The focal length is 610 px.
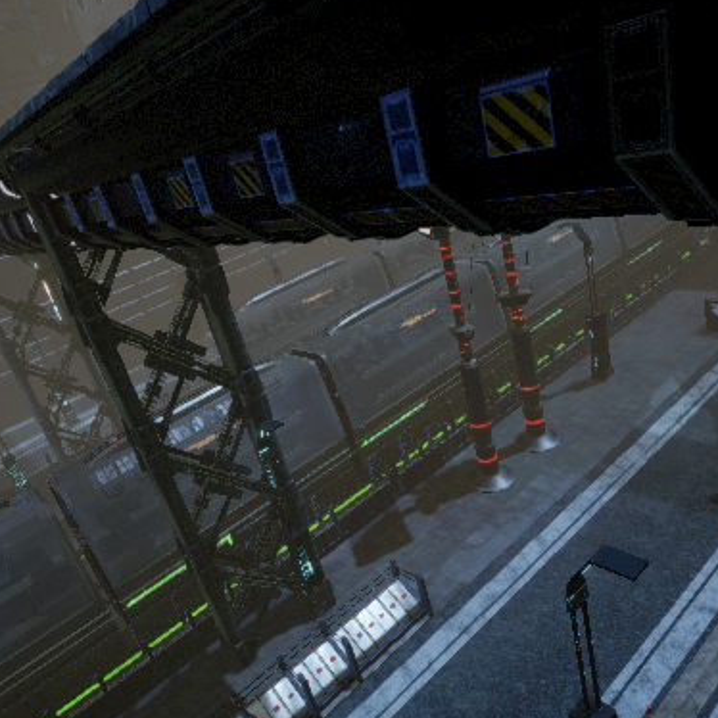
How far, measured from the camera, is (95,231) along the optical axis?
8718 millimetres

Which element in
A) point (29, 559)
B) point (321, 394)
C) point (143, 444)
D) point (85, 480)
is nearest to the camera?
point (143, 444)

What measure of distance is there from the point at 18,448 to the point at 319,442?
19873 millimetres

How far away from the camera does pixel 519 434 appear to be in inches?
815

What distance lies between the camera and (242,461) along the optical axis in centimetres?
1984

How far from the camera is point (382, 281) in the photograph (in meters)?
28.9

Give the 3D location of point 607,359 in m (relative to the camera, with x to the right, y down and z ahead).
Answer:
(8.72, 0.08, 22.70)

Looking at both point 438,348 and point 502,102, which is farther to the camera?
point 438,348

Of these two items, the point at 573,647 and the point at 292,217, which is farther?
the point at 573,647

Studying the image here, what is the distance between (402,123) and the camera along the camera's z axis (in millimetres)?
3593

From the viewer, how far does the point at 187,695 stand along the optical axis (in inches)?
545

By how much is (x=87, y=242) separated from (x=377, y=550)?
11.4 metres

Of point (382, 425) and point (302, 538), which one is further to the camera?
point (382, 425)

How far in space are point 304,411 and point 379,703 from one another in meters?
8.64

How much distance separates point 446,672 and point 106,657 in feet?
28.3

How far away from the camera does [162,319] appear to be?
131 ft

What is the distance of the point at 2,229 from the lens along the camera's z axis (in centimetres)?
1258

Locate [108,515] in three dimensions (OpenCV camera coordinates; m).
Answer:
(-6.91, 4.30, 16.16)

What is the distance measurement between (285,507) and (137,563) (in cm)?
536

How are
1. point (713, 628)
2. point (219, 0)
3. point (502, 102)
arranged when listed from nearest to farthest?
point (502, 102) → point (219, 0) → point (713, 628)

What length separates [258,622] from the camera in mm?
14502

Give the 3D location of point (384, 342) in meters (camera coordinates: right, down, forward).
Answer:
(0.78, -0.51, 20.50)

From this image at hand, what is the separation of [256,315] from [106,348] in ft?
105
